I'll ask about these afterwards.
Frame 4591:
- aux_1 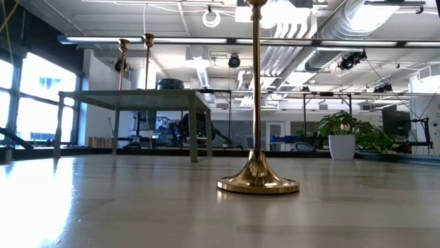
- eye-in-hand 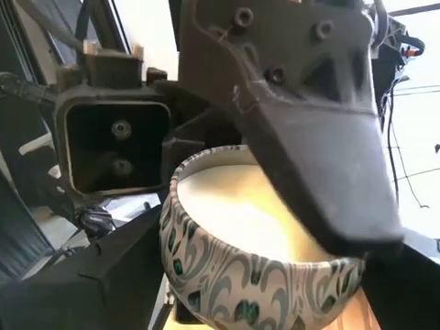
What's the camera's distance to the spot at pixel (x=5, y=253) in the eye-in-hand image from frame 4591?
I'd say 6.2 feet.

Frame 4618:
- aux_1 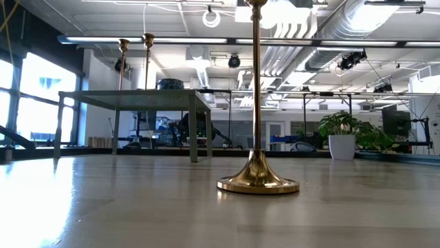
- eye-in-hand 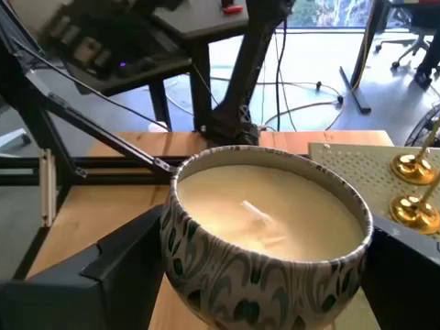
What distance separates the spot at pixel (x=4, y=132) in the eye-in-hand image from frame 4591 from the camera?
The camera is 5.9 feet from the spot at pixel (x=4, y=132) in the eye-in-hand image from frame 4591.

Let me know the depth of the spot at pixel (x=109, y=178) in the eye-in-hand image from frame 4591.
0.4 feet from the camera.

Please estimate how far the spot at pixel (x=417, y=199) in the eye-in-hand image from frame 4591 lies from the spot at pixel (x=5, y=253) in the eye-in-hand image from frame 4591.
Best guess: 8.6 feet.

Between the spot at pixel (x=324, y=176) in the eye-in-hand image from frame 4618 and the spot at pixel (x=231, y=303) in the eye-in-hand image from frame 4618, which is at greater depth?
The more distant is the spot at pixel (x=324, y=176) in the eye-in-hand image from frame 4618.

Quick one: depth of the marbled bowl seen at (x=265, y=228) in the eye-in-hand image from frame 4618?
The marbled bowl seen at (x=265, y=228) in the eye-in-hand image from frame 4618 sits about 0.3 feet away.

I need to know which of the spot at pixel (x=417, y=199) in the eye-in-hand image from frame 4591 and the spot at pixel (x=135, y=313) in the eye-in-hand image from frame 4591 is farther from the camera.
It's the spot at pixel (x=417, y=199) in the eye-in-hand image from frame 4591.

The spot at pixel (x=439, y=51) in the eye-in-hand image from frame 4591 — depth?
About 9.3 feet.

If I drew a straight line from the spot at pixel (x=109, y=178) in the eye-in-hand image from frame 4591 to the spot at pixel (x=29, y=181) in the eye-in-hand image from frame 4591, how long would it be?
They're about 7.3 feet apart.

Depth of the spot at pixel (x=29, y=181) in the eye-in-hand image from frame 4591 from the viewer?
Around 6.5 feet.

